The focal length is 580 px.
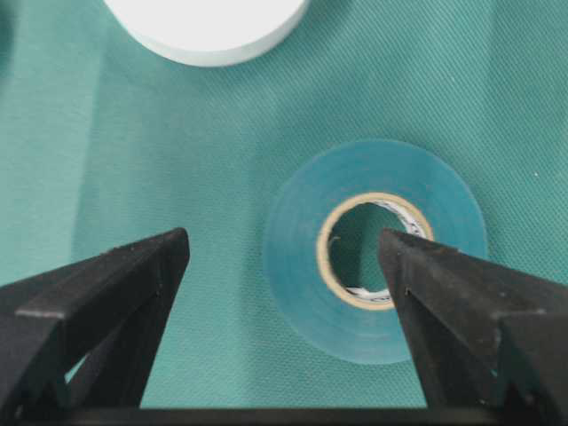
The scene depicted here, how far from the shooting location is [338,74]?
0.20 m

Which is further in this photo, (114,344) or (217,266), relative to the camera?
(217,266)

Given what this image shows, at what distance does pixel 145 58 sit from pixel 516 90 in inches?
5.05

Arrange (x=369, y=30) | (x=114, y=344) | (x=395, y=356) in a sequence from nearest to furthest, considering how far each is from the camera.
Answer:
(x=114, y=344) → (x=395, y=356) → (x=369, y=30)

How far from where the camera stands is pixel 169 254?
138 millimetres

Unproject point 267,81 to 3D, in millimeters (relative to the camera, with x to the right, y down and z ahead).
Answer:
(-4, -48, 198)

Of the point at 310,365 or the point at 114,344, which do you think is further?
the point at 310,365

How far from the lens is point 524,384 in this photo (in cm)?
7.8

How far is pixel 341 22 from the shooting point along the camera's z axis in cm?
20.0

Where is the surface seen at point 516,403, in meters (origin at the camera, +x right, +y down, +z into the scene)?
(0.033, 0.025, 0.080)

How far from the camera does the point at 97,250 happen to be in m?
0.19

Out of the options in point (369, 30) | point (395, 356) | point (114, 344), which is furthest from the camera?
point (369, 30)

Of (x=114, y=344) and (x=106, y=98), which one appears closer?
(x=114, y=344)

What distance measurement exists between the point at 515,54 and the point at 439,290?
12.8 cm

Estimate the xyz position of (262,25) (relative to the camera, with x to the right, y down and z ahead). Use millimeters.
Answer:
(-6, -61, 181)

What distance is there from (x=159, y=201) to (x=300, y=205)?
0.05 meters

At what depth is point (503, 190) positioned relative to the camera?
199 millimetres

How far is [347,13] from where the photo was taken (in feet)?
0.66

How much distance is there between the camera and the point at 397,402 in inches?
7.69

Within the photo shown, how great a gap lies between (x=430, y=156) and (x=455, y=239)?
0.090ft

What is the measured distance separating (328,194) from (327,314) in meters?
0.04

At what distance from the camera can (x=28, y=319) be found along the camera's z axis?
0.09 m

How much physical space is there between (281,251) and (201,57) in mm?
68
